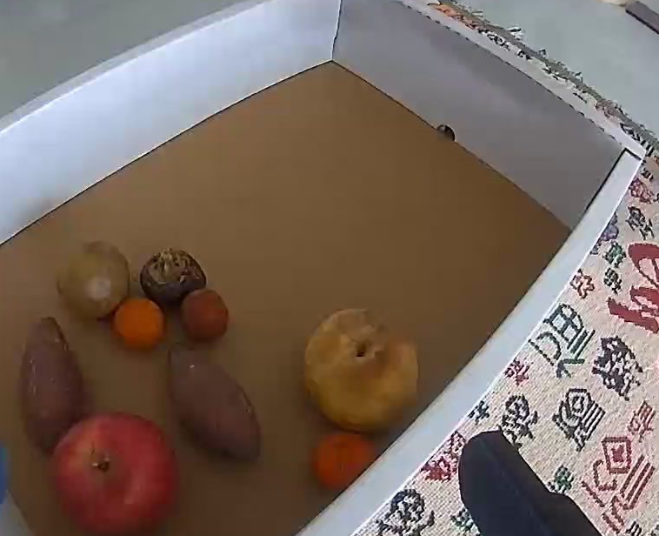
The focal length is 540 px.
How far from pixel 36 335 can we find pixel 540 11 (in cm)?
217.2

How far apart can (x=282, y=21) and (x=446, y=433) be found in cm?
35.2

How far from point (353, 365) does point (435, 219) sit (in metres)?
0.168

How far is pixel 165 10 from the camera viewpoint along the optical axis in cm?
153.2

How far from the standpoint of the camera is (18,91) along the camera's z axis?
1242mm

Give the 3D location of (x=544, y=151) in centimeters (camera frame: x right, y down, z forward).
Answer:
(17.5, -9.2, 40.0)

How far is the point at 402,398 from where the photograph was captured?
277 millimetres

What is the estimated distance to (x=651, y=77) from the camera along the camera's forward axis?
173.7 centimetres

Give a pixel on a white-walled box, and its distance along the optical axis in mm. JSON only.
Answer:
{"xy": [82, 136], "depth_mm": 338}

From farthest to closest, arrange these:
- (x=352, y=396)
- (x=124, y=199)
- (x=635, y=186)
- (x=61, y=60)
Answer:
(x=61, y=60), (x=635, y=186), (x=124, y=199), (x=352, y=396)

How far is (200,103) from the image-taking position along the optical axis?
41.5 cm

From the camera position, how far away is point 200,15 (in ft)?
4.995

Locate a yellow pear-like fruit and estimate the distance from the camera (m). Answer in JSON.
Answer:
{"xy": [361, 371], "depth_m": 0.275}

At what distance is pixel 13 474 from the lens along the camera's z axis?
25.4 cm

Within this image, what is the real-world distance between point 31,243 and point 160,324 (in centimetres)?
13.0

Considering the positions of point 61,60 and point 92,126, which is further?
point 61,60

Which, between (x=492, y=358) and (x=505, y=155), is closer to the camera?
(x=492, y=358)

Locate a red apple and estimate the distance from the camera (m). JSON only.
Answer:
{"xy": [113, 473], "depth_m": 0.221}

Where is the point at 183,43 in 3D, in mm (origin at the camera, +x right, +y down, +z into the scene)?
(-100, -164, 354)

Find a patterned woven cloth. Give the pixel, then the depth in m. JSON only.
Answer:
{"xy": [656, 466], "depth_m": 0.317}

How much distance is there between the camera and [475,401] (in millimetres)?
225
